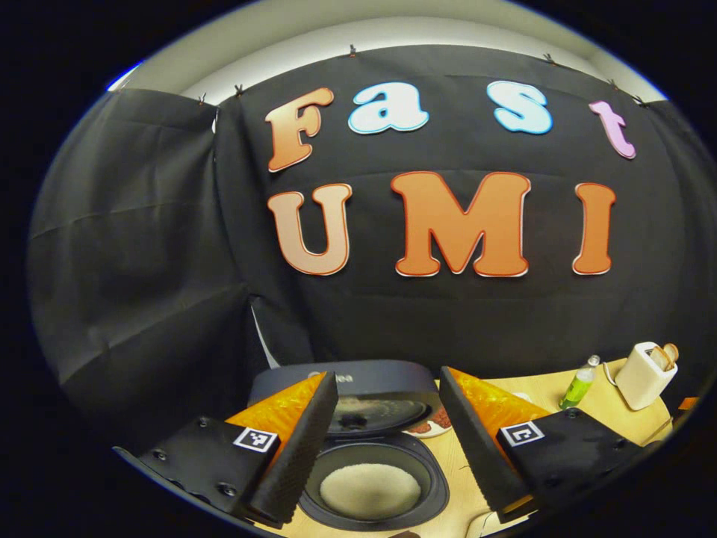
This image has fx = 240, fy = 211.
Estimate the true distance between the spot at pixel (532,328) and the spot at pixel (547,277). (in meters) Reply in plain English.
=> The straight-line distance between the spot at pixel (532,328) and the spot at pixel (547,277) is 0.174 m.
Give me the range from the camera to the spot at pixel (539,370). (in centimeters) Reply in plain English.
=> The estimated depth of the spot at pixel (539,370) from the camera is 53.8 cm.
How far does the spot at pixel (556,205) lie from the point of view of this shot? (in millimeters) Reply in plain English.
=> From the viewpoint of this photo, the spot at pixel (556,205) is 439 mm away.
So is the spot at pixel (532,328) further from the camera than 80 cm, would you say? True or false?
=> false
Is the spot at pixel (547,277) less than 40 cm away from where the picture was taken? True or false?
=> false
